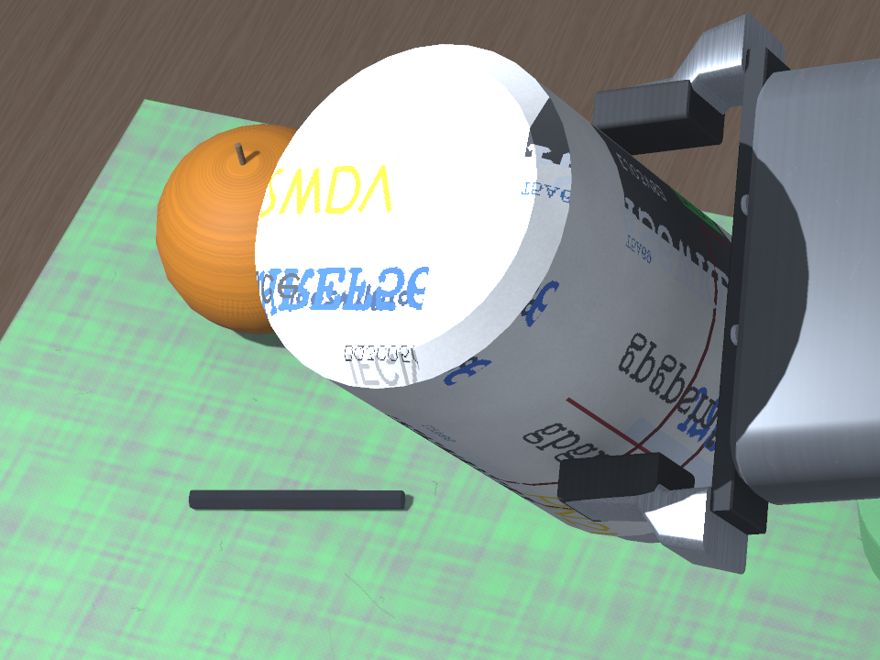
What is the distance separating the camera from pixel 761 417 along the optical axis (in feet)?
2.852

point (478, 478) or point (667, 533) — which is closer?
point (667, 533)

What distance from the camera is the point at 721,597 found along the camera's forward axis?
1.317 m

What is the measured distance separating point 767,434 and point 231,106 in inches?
67.92

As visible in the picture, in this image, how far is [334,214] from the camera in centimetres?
88.2

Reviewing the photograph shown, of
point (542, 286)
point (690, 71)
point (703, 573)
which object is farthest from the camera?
point (703, 573)

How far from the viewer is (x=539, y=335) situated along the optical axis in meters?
0.861

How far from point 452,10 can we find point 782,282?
68.21 inches

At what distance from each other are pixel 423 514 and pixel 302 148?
0.482 meters

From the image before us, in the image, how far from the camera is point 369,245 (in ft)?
2.866

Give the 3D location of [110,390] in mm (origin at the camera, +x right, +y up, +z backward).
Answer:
(-129, -24, -1425)

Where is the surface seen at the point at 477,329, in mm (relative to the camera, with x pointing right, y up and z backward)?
(9, 0, -853)

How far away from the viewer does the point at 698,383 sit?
915mm

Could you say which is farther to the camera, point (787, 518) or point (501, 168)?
point (787, 518)

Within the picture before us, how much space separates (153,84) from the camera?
2.594 m

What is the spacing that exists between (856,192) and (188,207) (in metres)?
0.546

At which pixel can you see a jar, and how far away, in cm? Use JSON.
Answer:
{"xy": [496, 275], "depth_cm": 85.1}

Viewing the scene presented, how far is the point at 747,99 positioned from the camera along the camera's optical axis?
910 millimetres
